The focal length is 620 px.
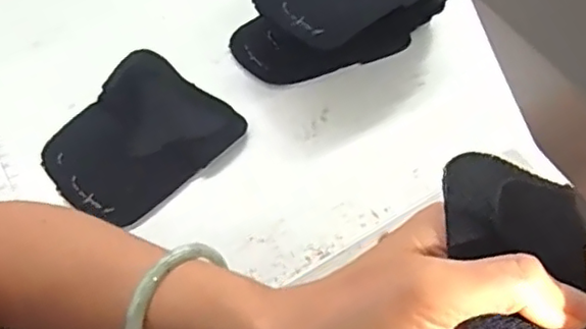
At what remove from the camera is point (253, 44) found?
519 millimetres

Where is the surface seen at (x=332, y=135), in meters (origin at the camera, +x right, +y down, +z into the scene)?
(0.030, -0.022, 0.486)

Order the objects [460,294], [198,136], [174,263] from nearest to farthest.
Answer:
[460,294]
[174,263]
[198,136]

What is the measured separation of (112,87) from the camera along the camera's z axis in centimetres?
48.0

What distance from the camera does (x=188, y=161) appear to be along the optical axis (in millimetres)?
450

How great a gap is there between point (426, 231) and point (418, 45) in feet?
1.14

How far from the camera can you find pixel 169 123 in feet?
1.51

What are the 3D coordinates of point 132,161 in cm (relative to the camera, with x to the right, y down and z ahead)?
(-11.6, -0.2, 44.6)

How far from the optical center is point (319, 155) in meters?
0.47

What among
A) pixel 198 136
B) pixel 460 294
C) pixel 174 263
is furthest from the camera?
pixel 198 136

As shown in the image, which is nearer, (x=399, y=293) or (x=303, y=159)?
(x=399, y=293)

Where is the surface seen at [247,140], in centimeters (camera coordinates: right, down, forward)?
(-3.4, -1.9, 46.9)

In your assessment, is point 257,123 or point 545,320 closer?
point 545,320

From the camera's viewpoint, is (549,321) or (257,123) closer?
(549,321)

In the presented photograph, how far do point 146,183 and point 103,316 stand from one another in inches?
5.54

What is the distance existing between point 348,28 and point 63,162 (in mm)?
230

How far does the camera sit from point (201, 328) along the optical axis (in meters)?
0.26

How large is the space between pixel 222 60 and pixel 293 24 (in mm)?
85

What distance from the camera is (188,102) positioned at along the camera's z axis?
0.47m

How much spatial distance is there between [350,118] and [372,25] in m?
0.07

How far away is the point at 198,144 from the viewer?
456 mm

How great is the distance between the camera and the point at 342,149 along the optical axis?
0.48 meters

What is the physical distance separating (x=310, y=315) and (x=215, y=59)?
1.084 feet
